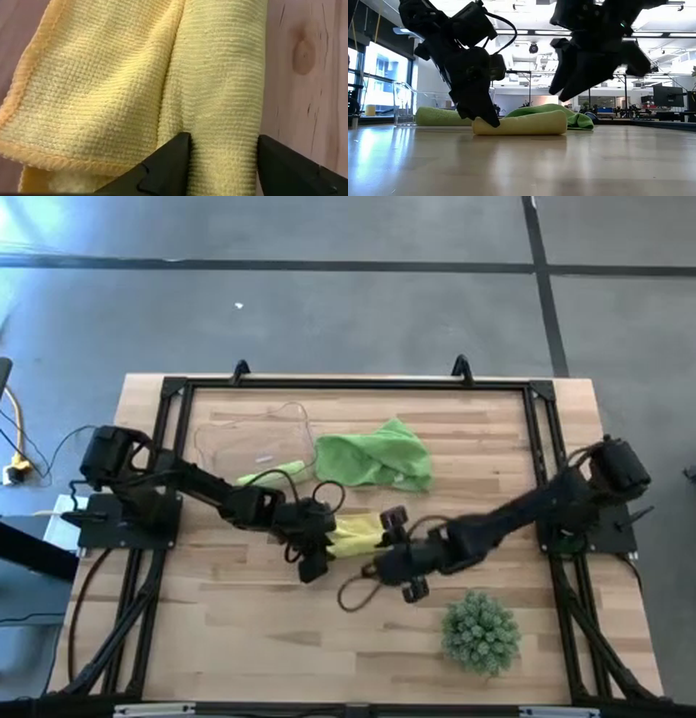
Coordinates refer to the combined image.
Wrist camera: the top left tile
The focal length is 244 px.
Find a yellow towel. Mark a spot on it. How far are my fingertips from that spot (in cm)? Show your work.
Where the fingertips would meet: pixel (226, 146), depth: about 11.0 cm
Yellow towel: pixel (223, 117), depth: about 9.8 cm
Forward = object depth - fingertip depth = 9.8 - 11.0 = -1.2 cm
Right of the fingertips: about -0.2 cm
Down from the fingertips: about -1.4 cm
Straight-line distance = sqrt(forward^2 + right^2 + down^2) = sqrt((-1.2)^2 + (-0.2)^2 + (-1.4)^2) = 1.9 cm
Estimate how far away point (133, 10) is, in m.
0.11
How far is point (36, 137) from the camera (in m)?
0.09
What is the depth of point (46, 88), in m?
0.09
